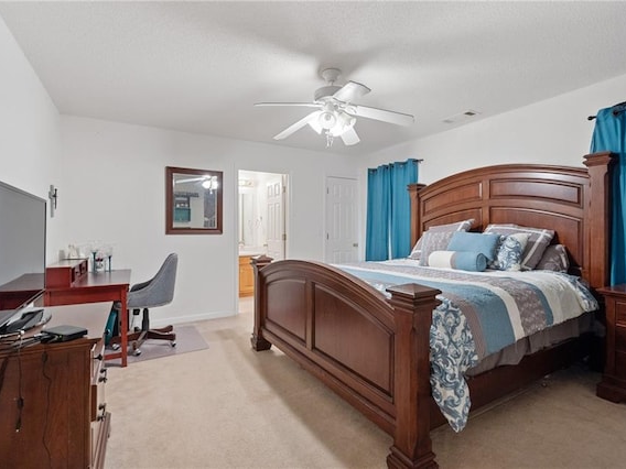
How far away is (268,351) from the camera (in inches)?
131

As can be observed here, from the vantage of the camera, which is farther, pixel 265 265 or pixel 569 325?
pixel 265 265

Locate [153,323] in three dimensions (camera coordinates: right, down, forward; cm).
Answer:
(-196, 109, 434)

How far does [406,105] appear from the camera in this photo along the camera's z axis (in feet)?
11.2

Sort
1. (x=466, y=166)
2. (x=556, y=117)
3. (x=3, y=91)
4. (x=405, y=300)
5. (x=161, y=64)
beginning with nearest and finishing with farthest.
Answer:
(x=405, y=300)
(x=3, y=91)
(x=161, y=64)
(x=556, y=117)
(x=466, y=166)

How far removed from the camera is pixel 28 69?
261cm

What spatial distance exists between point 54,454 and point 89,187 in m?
3.35

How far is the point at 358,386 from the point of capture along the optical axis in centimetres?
202

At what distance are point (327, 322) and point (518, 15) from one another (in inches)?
87.1

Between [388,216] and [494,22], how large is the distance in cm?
320

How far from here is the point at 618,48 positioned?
234cm

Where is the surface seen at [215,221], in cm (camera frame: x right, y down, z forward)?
(-130, -17, 466)

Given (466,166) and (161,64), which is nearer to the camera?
(161,64)

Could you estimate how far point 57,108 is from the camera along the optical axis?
3604 millimetres

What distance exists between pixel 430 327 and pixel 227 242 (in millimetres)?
3566

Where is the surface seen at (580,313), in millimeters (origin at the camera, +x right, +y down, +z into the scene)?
(1956, 577, 2470)

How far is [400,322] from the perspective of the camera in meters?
1.65

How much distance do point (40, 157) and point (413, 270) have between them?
331 cm

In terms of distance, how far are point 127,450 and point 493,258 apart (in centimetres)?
297

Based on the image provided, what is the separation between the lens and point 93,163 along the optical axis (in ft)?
13.1

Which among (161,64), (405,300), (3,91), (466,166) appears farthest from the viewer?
(466,166)

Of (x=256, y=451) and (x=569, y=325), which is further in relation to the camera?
(x=569, y=325)

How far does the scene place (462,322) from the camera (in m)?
1.75
